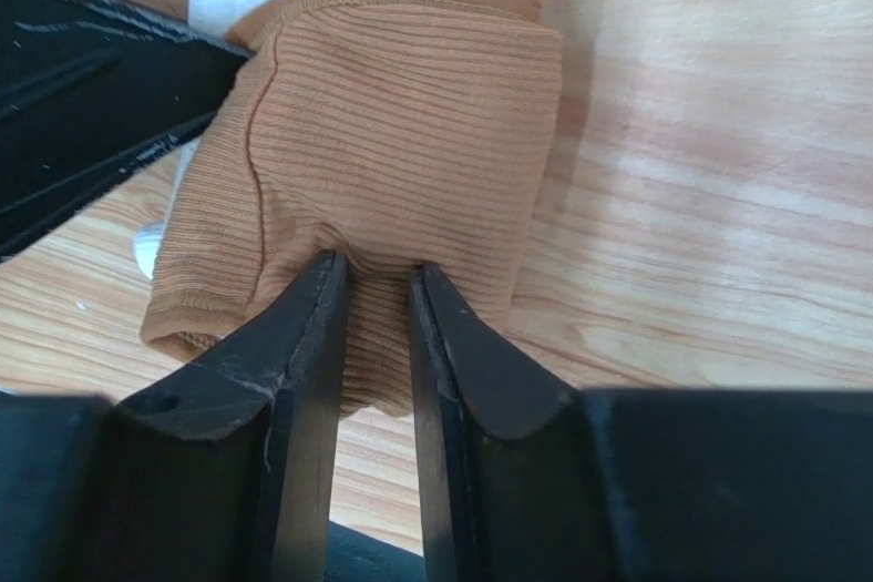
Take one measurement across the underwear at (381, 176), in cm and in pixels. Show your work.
True size ≈ 6.8 cm
Edges: (212, 122), (529, 224)
Apparent size = √((529 - 212)² + (224 - 122)²) = 333 px
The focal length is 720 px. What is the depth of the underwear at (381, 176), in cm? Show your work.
Depth = focal length · true size / apparent size = 720 · 6.8 / 333 = 14.7 cm
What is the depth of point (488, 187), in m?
0.14
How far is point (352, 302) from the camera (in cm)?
14.5
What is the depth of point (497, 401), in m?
0.08
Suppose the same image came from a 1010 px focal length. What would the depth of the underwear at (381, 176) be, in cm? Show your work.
Depth = focal length · true size / apparent size = 1010 · 6.8 / 333 = 20.6 cm
